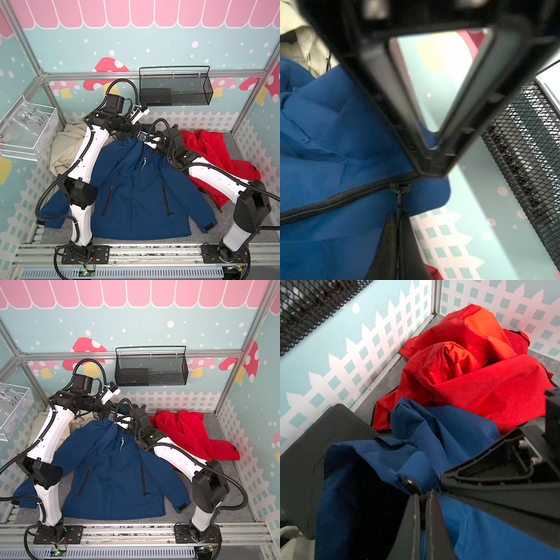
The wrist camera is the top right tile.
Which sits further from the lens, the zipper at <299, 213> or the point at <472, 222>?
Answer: point at <472, 222>
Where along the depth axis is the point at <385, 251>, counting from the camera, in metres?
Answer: 0.065
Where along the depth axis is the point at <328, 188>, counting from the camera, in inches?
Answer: 4.5
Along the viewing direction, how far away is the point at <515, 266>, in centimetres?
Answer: 44.0
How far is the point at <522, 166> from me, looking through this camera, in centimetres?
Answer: 23.2
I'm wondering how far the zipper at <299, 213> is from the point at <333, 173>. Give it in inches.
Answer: 1.7
